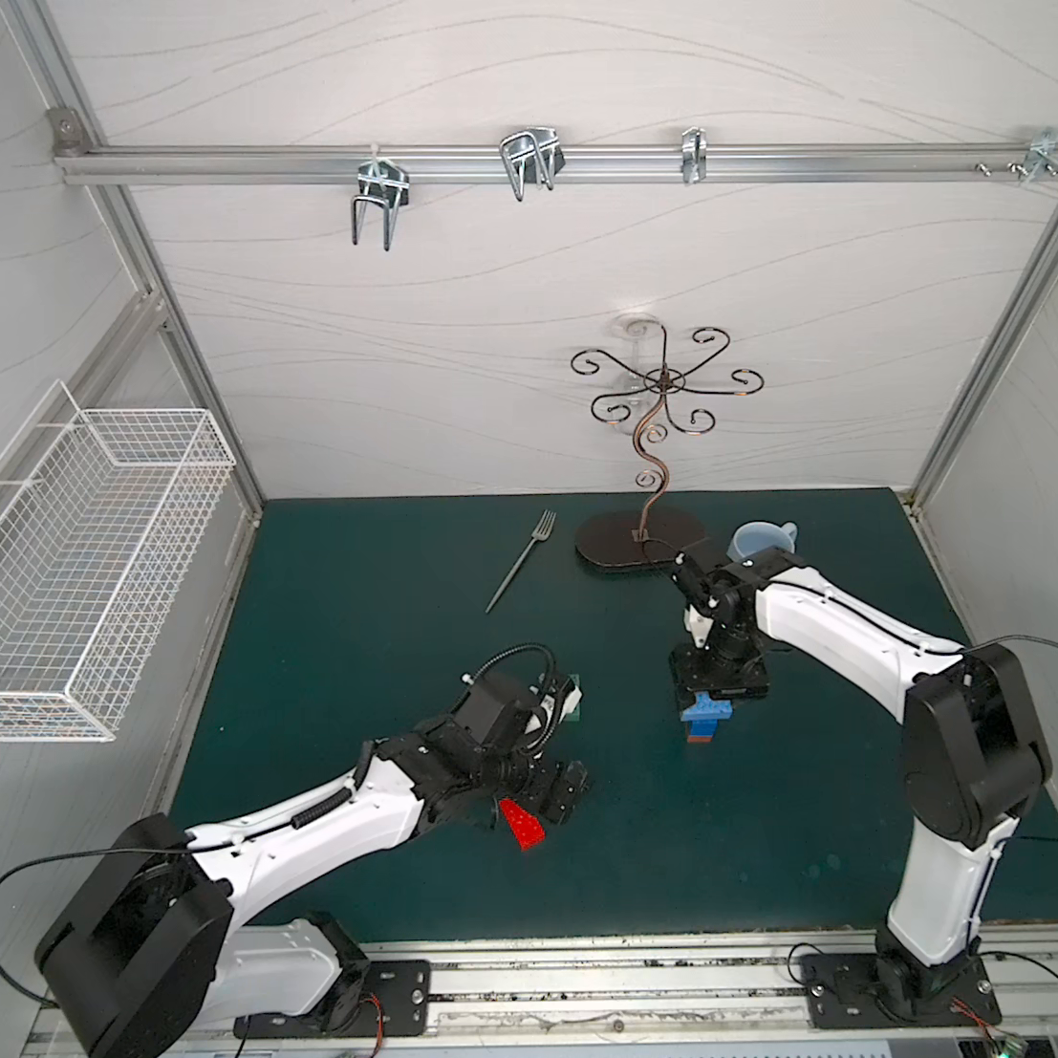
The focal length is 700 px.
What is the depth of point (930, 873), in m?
0.591
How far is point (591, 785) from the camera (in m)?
0.756
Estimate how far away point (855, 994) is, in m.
0.753
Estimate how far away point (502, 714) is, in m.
0.647
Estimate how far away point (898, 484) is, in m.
1.273
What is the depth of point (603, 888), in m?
0.828
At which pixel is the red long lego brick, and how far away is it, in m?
(529, 831), 0.856 m
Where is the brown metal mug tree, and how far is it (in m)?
(626, 539), 1.169 m
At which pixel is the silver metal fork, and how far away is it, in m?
(548, 520), 1.190 m
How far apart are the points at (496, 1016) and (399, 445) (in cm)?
86.9
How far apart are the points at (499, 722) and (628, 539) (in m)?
0.578
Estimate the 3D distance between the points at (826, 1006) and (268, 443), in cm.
111.3
